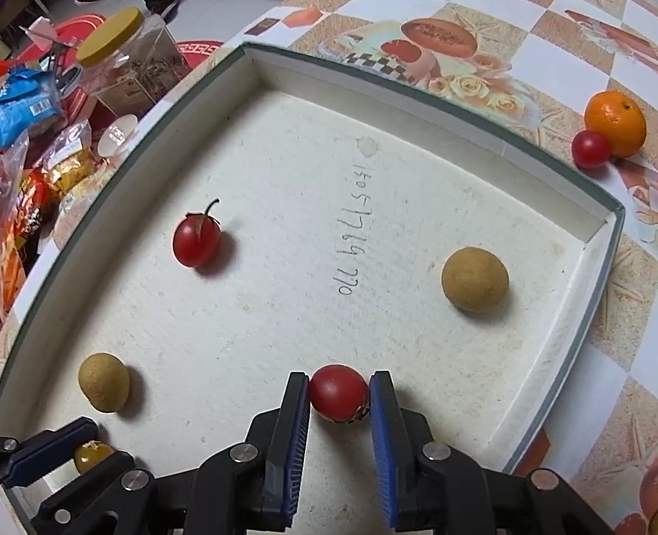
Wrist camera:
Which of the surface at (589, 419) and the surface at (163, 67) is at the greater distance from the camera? the surface at (163, 67)
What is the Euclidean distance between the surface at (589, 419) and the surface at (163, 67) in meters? around 0.577 meters
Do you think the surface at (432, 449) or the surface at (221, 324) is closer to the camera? the surface at (432, 449)
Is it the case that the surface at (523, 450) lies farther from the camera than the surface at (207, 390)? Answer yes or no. no
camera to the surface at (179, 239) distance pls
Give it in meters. around 0.149 meters
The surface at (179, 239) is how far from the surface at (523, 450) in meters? around 0.156 meters
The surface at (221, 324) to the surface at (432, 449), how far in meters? around 0.106 meters
